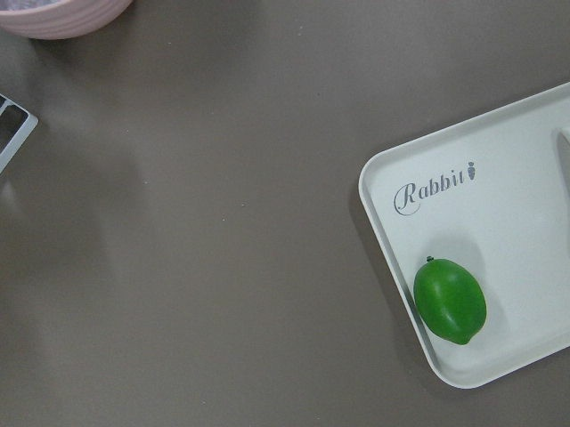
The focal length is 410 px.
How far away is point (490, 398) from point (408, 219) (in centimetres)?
17.4

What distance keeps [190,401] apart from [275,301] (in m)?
0.11

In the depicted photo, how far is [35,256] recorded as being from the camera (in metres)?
0.37

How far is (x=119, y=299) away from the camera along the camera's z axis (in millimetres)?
364

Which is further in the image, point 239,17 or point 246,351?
point 239,17

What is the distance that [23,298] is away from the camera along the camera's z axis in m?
0.36

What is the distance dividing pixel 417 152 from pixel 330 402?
0.787 ft

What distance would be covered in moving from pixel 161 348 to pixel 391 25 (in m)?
0.38

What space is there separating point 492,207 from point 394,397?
0.20 meters

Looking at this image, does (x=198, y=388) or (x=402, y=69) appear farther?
(x=402, y=69)

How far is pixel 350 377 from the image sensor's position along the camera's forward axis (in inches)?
14.31

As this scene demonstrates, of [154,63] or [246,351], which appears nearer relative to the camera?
[246,351]

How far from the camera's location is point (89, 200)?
0.38m

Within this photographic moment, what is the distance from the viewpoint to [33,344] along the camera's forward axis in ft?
1.17

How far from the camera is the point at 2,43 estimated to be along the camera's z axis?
39.1 centimetres

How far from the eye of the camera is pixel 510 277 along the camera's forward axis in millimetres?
380

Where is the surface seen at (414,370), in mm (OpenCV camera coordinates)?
(114, 137, 366)

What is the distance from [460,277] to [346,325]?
105 millimetres

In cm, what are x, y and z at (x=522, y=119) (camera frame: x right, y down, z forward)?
(23.0, -9.4, 40.1)

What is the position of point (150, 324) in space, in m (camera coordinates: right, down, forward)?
(-0.118, 0.095, 0.363)

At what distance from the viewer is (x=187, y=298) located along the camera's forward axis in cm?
36.7
